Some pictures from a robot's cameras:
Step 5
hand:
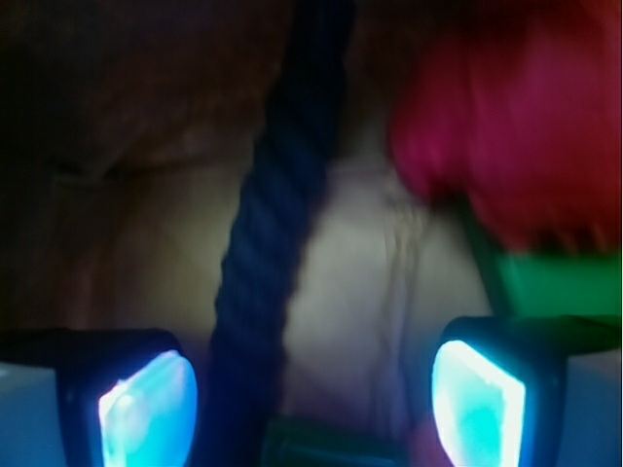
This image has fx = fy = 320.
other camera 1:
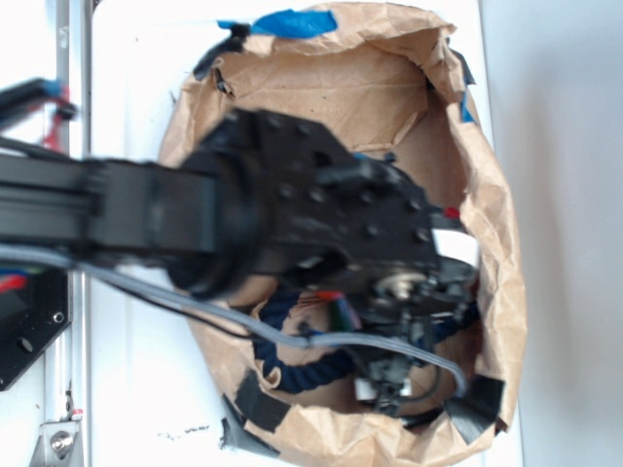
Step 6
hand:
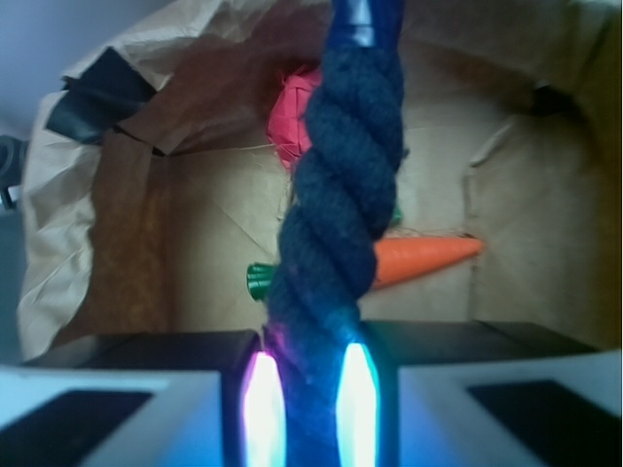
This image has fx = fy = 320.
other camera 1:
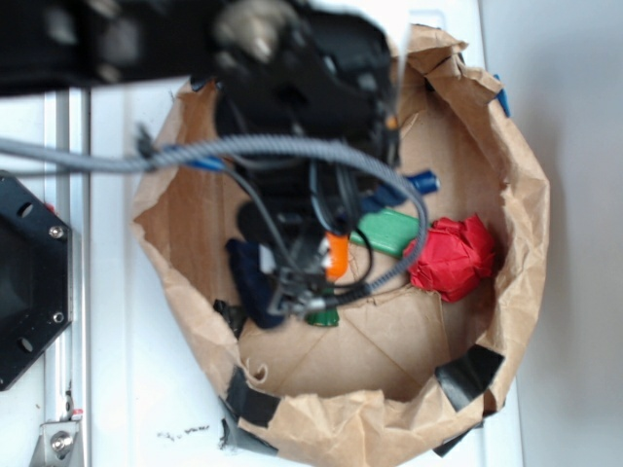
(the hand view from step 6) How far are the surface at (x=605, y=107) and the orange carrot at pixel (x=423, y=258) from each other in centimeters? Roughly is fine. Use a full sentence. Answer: The estimated distance from the orange carrot at pixel (x=423, y=258) to the surface at (x=605, y=107) is 10 cm.
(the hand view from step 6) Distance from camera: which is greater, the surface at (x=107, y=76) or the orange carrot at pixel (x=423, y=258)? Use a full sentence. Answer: Between the surface at (x=107, y=76) and the orange carrot at pixel (x=423, y=258), the one lying at greater depth is the orange carrot at pixel (x=423, y=258).
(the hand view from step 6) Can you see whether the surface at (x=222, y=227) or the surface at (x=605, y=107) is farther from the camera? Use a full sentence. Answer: Looking at the surface at (x=222, y=227) and the surface at (x=605, y=107), the one further back is the surface at (x=222, y=227).
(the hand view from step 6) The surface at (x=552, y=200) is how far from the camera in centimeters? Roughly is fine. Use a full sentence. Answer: From the lens, the surface at (x=552, y=200) is about 17 cm away.
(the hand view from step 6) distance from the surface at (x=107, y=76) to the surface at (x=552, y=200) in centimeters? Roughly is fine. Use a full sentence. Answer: The vector from the surface at (x=107, y=76) to the surface at (x=552, y=200) has a length of 22 cm.
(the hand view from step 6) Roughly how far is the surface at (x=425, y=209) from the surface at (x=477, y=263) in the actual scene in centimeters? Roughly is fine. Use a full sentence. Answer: In the real scene, the surface at (x=425, y=209) and the surface at (x=477, y=263) are separated by 4 cm, point to point.
